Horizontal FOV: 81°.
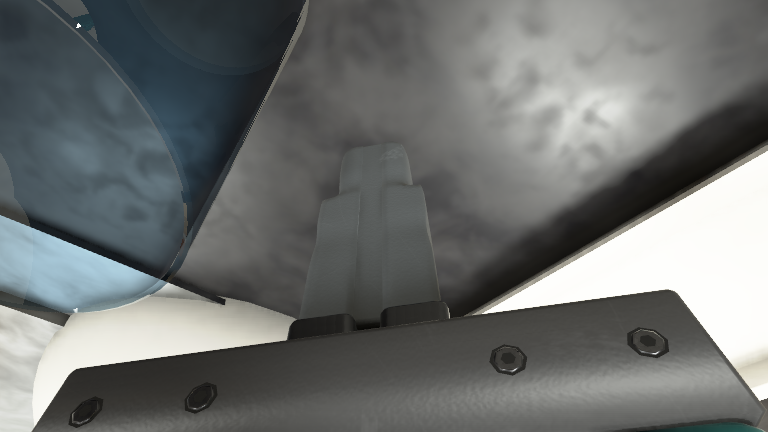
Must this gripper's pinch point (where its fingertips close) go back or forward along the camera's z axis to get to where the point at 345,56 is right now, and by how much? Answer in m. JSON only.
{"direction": "forward", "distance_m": 0.098}

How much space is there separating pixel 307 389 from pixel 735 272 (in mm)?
382

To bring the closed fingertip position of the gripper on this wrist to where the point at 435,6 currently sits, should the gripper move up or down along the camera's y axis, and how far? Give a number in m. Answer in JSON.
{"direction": "up", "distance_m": 0.096}

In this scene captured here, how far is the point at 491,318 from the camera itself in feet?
0.22

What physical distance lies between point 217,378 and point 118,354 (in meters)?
0.35

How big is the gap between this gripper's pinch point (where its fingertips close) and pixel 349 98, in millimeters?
129

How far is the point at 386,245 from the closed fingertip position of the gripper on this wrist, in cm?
5.7

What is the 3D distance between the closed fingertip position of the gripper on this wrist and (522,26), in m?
0.14

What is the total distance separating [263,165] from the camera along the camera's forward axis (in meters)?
0.30

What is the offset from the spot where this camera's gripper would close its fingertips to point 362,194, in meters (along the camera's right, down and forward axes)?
(-0.005, 0.006, -0.032)

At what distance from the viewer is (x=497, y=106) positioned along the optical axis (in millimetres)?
265

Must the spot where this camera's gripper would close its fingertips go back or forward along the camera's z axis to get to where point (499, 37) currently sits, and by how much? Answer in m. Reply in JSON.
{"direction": "forward", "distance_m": 0.087}

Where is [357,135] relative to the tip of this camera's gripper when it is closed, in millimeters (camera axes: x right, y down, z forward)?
(-16, -39, 130)

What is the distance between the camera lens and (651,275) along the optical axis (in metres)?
0.34

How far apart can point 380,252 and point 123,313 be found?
0.36 meters

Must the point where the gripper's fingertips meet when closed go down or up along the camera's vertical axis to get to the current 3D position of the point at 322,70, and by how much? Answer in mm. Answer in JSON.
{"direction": "up", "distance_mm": 71}

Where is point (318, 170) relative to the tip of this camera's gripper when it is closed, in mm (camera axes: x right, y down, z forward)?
(-43, -19, 148)

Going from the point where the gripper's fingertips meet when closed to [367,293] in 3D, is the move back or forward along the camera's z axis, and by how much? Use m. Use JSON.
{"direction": "back", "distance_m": 0.063}

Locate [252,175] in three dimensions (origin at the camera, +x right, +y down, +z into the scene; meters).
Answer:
(-0.090, -0.028, 0.307)

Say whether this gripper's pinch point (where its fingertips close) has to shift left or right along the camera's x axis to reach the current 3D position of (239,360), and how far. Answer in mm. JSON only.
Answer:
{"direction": "left", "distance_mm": 21}
